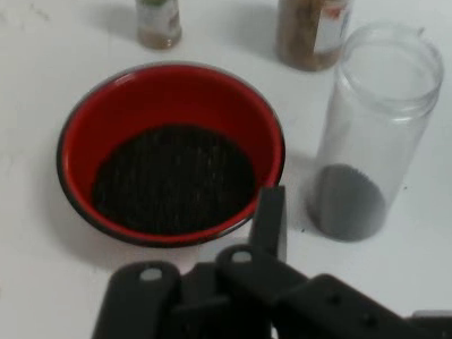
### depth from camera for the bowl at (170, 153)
Approximately 0.51m.

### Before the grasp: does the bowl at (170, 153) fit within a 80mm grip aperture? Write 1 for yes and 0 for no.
0

